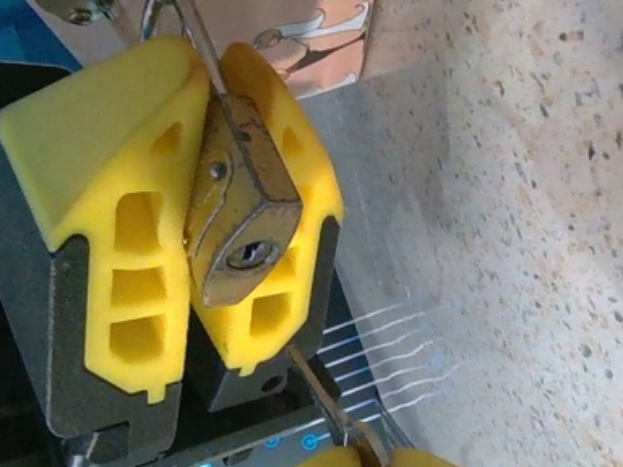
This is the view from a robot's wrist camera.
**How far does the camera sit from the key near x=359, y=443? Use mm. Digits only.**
90

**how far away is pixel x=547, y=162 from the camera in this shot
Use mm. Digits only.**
121

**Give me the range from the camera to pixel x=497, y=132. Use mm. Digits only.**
140

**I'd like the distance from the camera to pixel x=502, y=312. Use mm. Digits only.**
178

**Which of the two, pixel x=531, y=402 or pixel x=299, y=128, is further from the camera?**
pixel x=531, y=402

